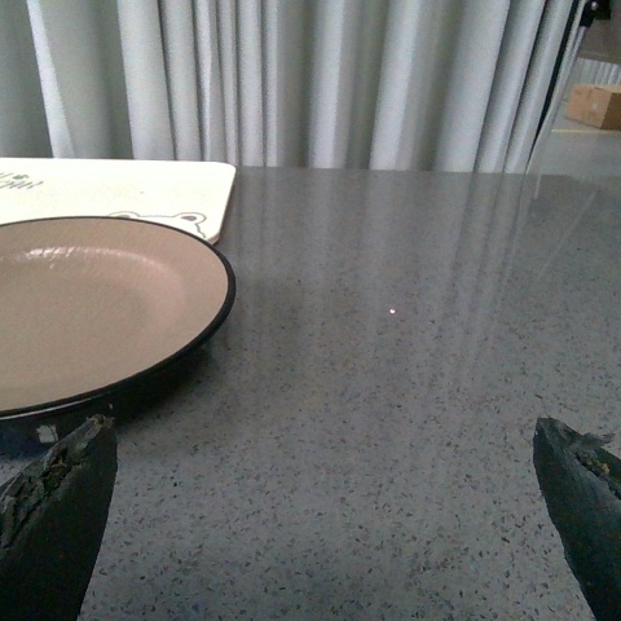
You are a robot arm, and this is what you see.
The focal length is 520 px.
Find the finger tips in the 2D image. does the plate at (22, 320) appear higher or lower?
higher
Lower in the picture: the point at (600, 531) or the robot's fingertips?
the point at (600, 531)
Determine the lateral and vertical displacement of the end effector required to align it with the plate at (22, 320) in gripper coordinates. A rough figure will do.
left by 0.16 m / down by 0.09 m
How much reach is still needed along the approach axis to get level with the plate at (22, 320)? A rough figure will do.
0.20 m
